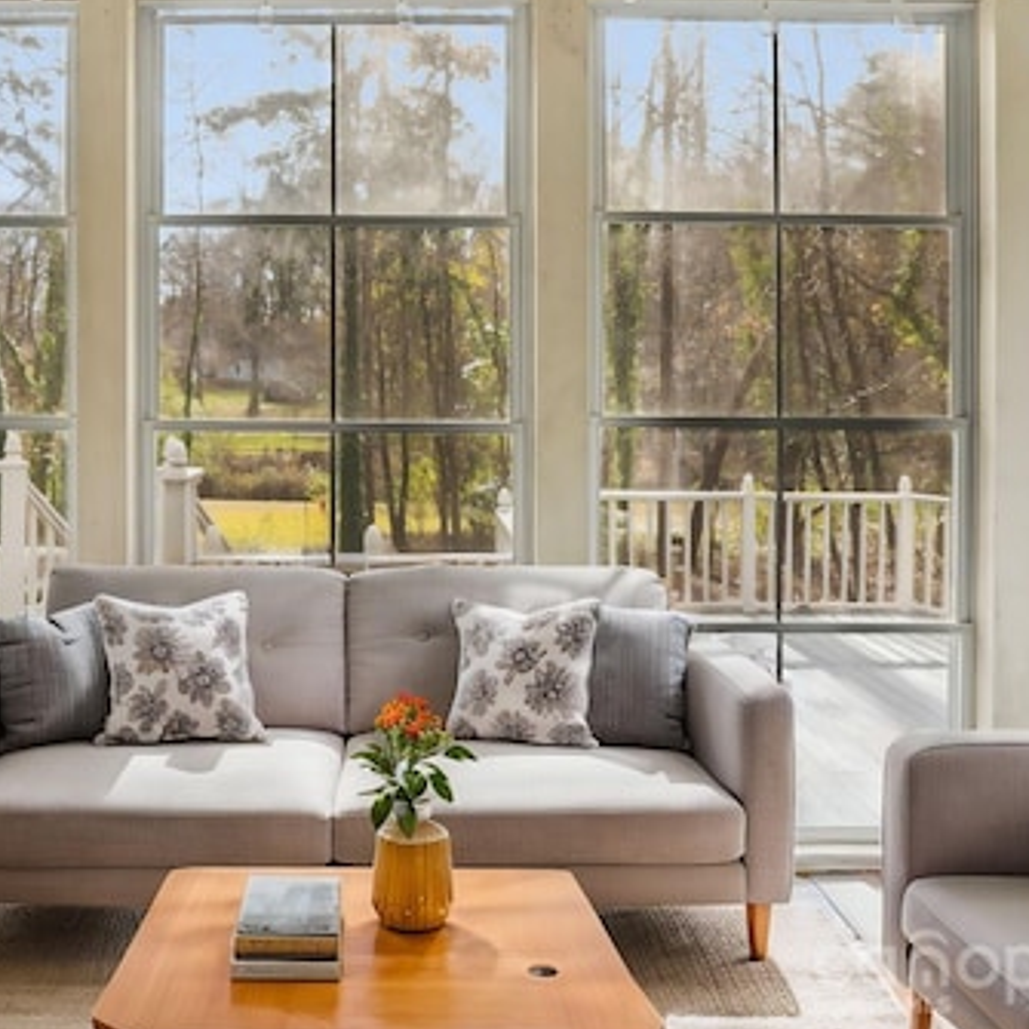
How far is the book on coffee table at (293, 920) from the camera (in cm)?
228.5
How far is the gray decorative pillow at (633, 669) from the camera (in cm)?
352.1
